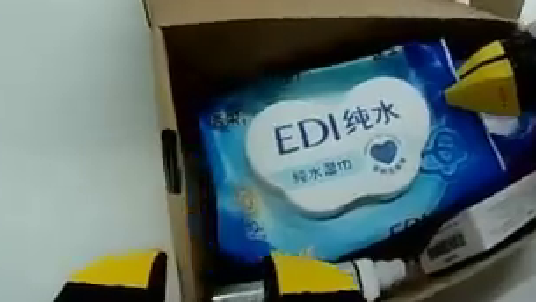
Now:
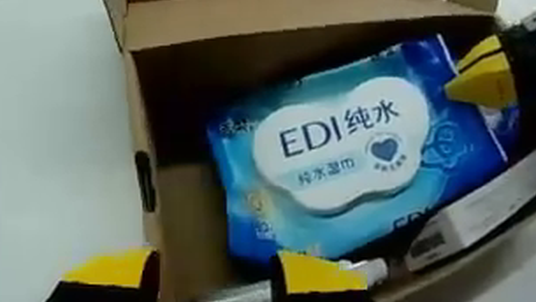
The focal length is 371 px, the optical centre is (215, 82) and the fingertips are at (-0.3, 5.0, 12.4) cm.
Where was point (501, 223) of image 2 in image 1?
[519, 229]
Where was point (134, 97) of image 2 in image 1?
[162, 73]
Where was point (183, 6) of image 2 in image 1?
out of view
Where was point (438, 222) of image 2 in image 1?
[458, 223]
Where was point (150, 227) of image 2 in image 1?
[175, 209]
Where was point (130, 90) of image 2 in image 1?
[158, 66]
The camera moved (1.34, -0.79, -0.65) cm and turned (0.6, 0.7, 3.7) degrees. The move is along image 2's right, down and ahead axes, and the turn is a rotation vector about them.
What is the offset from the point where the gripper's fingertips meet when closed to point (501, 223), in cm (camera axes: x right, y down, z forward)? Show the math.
Match in image 1: (519, 229)
Lens distortion: too large to triangulate
Depth ≈ 16.0 cm
Right of the camera ≈ 17.0 cm
Down from the camera ≈ 8.4 cm
From the fingertips = (right, down, depth) − fingertips = (17.0, 8.4, 16.0) − (-0.3, 5.0, 12.4) = (17.3, 3.4, 3.6) cm
Between the fingers? no
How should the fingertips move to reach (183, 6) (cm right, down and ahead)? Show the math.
Match in image 1: out of view, so can't triangulate
Depth ≈ 29.8 cm
Right of the camera = (x − centre x) × depth / focal length = (183 − 215) × 29.8 / 371 = -2.6 cm
Down from the camera = (y − centre y) × depth / focal length = (6 − 82) × 29.8 / 371 = -6.1 cm
From the fingertips = (right, down, depth) − fingertips = (-2.6, -6.1, 29.8) − (-0.3, 5.0, 12.4) = (-2.3, -11.1, 17.4) cm
Between the fingers? no
